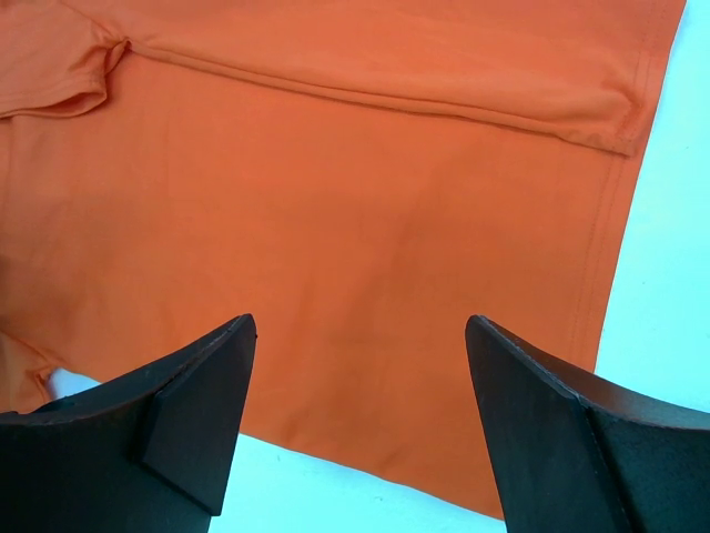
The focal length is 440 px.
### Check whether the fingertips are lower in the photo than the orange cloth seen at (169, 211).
Yes.

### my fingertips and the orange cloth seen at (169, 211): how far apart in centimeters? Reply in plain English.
Measured at the fingertips, my distance to the orange cloth is 23.1cm.

